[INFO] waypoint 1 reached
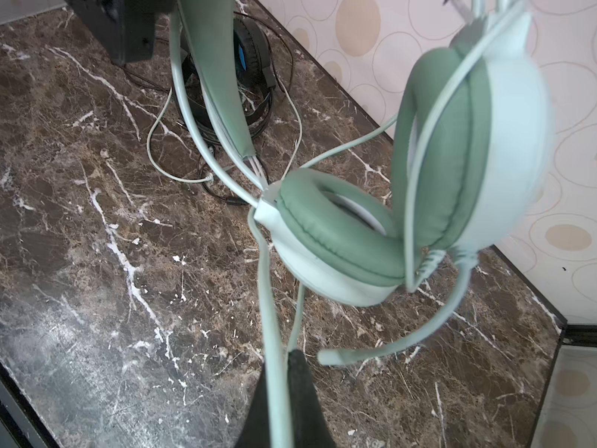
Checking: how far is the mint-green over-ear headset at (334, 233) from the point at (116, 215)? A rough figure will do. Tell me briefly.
approx 37 centimeters
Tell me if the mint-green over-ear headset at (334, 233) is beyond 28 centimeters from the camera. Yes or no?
No
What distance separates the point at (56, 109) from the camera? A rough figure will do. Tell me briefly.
Maybe 39 centimeters.
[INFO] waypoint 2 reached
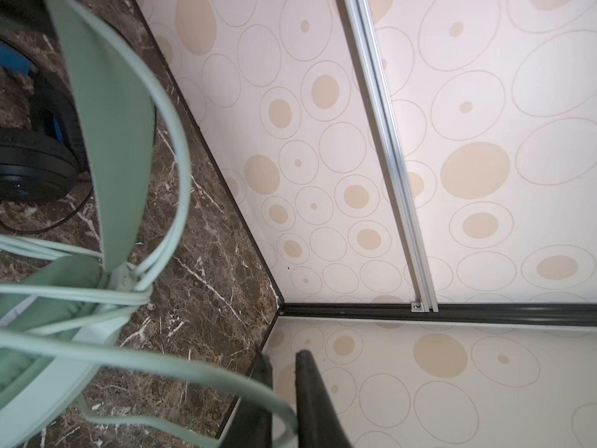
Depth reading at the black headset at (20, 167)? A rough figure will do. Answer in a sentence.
It's roughly 26 centimeters from the lens.
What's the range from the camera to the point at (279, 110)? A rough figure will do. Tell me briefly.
Estimated at 56 centimeters.
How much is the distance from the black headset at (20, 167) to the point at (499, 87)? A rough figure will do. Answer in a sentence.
My estimate is 66 centimeters.
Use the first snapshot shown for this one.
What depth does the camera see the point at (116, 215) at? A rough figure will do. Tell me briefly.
Maybe 37 centimeters.
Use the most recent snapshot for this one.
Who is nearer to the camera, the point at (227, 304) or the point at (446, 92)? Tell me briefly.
The point at (446, 92), by the look of it.
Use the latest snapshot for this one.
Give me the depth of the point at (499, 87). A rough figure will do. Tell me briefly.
41 centimeters or so.
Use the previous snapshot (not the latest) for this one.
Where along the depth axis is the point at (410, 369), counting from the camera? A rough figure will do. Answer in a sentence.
It's roughly 43 centimeters from the lens.
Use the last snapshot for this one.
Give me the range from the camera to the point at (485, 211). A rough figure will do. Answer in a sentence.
Its depth is about 51 centimeters.
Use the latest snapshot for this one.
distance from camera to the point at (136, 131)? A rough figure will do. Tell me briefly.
About 13 centimeters.
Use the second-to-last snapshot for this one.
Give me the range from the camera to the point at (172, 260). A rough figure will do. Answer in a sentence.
The depth is 37 centimeters.
